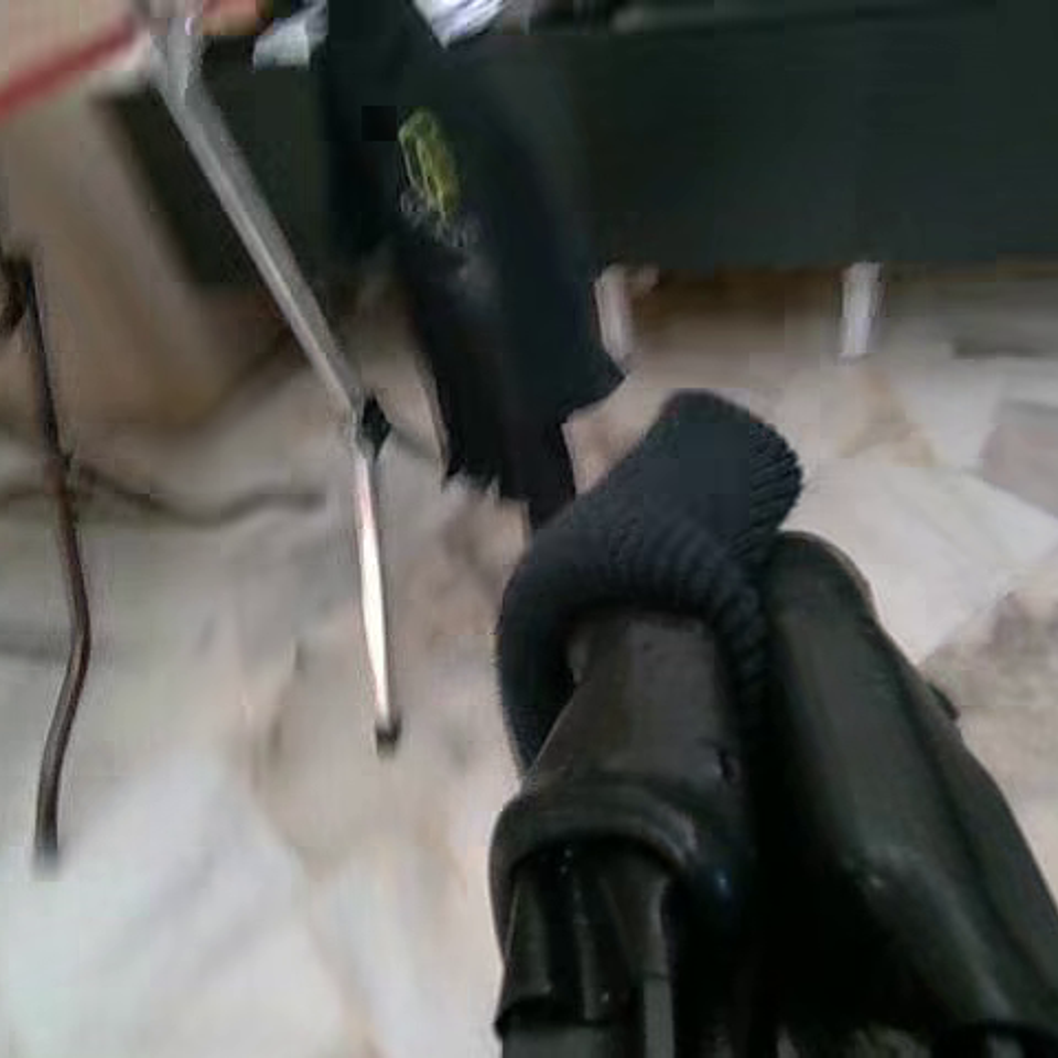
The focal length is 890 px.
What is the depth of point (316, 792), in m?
0.979
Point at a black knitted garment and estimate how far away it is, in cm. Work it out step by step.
Position in the image: (673, 530)
Edges: (521, 562), (759, 608)
Size in the image = sqrt((759 - 521)**2 + (608 - 562)**2) = 242 px
Real size ~ 2.1 cm
Distance from the camera = focal length * real size / size in the image = 890 * 2.1 / 242 = 7.7 cm
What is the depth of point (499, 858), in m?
0.069
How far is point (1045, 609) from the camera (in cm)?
101.0
